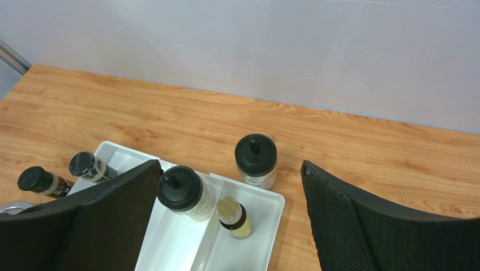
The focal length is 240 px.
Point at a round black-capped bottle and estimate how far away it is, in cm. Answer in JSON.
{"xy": [41, 182], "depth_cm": 38.3}
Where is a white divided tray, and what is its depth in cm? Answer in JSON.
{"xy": [187, 245], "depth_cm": 40.5}
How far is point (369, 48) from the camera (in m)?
0.354
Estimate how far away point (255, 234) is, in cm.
40.3
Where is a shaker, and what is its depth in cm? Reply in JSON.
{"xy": [255, 149], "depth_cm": 34.1}
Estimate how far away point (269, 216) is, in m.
0.414
